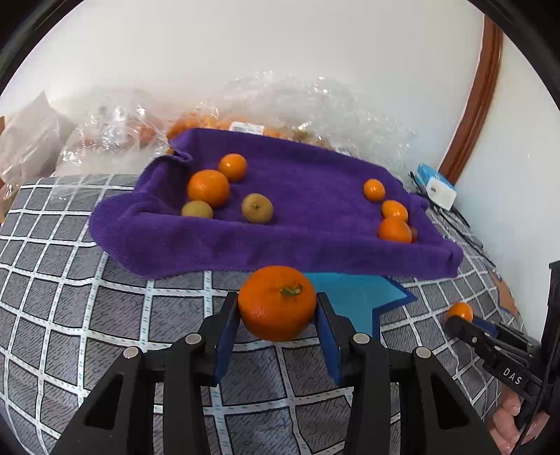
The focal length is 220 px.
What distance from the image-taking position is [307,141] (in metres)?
0.344

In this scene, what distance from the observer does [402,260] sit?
7.10 inches

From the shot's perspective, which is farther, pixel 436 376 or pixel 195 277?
pixel 195 277

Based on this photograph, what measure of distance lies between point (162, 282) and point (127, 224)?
47 millimetres

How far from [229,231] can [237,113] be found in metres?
0.291

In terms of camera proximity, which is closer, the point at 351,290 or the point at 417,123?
the point at 351,290

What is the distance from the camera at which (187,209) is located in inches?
6.11

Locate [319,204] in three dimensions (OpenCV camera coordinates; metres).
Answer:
(0.049, -0.044, 0.242)

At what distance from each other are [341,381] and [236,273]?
109mm

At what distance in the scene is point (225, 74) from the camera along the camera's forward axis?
31.8 cm

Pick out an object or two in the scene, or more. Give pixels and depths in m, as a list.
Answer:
- purple towel (315, 175): 0.299 m

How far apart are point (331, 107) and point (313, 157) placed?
0.162m

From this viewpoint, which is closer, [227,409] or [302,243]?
[227,409]

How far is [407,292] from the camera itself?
18.4 centimetres

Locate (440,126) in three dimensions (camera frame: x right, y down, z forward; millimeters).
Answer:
(489, -348, 430)

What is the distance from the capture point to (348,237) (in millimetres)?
157

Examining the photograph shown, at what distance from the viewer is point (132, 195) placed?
0.124 meters

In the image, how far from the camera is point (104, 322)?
97 mm
